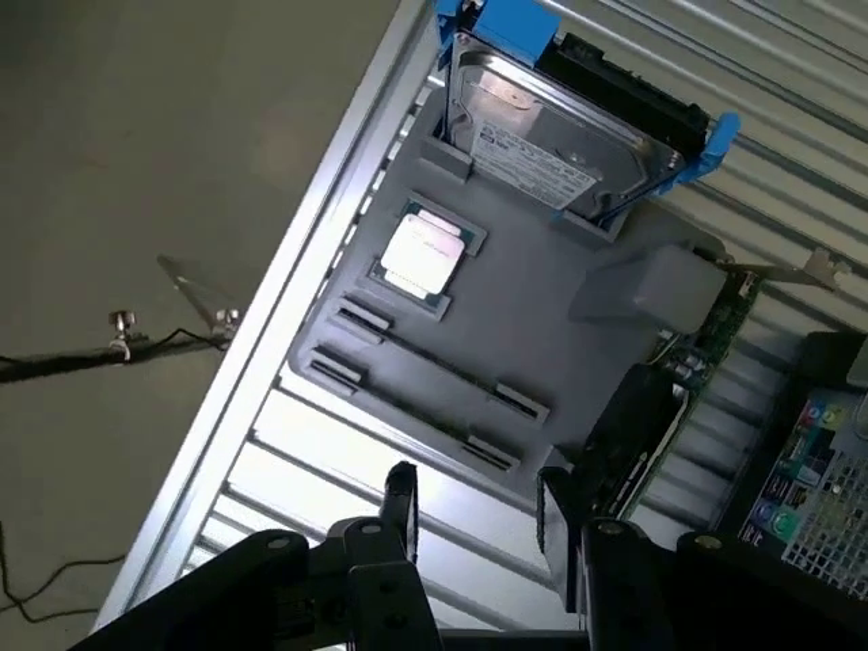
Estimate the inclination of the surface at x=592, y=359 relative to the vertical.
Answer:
88 degrees
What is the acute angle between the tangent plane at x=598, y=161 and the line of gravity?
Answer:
0 degrees
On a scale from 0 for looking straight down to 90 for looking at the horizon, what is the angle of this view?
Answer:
1 degree
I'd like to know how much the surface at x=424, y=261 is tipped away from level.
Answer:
1 degree
